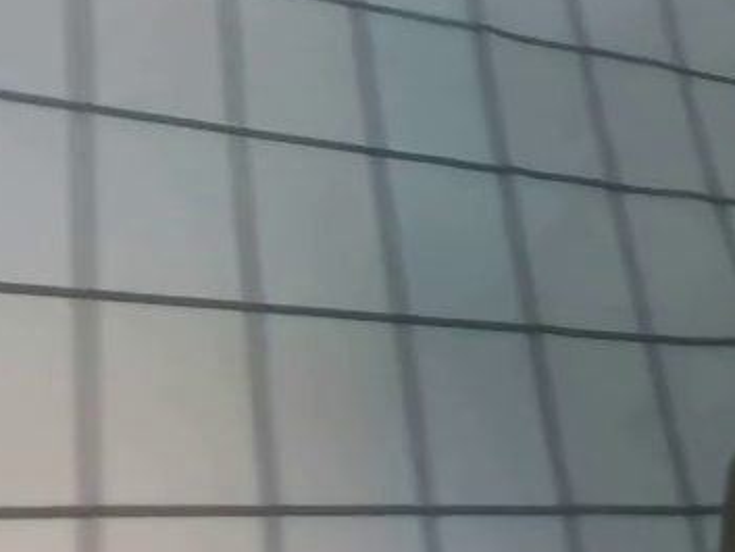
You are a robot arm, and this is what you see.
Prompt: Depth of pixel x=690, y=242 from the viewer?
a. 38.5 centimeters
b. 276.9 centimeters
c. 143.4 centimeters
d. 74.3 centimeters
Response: a

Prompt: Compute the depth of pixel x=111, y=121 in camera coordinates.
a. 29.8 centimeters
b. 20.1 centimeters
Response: a

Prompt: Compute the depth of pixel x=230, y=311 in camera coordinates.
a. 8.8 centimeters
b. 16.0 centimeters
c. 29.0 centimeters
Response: c

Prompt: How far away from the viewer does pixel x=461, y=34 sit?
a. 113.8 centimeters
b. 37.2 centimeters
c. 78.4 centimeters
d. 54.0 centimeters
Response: b

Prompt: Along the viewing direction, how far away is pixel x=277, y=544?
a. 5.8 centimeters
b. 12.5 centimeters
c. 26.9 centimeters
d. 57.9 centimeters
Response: c

